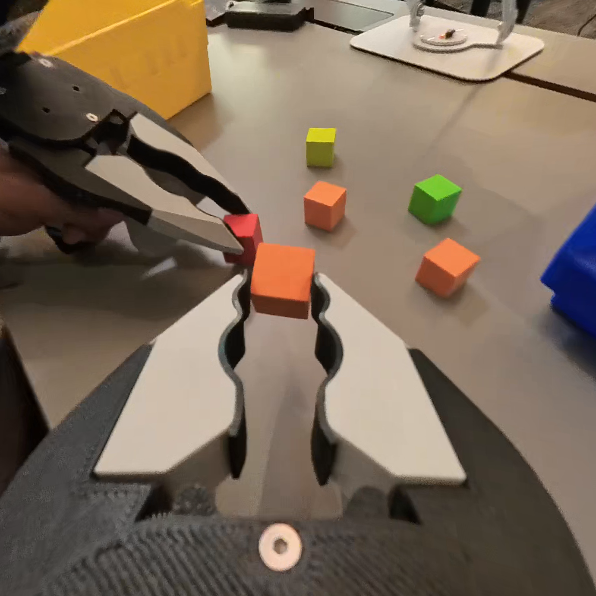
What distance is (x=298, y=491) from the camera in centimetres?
17.2

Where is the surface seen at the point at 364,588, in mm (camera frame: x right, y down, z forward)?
(9, 38, 45)

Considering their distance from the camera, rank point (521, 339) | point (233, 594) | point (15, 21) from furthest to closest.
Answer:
point (521, 339)
point (15, 21)
point (233, 594)

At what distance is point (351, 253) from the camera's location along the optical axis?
27.2cm

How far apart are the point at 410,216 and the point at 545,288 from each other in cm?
10.9

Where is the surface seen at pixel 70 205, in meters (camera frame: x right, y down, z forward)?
(-0.146, -0.059, 0.218)

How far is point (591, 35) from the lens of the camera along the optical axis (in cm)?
219.2

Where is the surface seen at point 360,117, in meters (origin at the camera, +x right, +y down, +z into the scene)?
(0.069, -0.202, 0.401)

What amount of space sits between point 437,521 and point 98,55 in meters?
0.41

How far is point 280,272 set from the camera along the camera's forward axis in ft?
0.49

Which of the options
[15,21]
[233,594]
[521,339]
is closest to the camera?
[233,594]

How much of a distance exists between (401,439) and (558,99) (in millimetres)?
494

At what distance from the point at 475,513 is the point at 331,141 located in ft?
1.05

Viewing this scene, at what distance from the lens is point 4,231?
0.757ft

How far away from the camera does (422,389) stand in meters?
0.08

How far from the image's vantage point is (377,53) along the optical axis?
1.647ft

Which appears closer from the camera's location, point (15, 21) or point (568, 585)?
point (568, 585)

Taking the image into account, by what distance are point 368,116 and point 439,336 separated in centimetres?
28.9

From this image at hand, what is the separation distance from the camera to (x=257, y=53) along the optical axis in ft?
1.76

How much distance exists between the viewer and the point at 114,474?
0.06 metres

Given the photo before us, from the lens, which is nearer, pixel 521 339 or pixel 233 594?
pixel 233 594

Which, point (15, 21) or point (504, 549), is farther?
point (15, 21)

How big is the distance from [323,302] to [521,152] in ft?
1.09
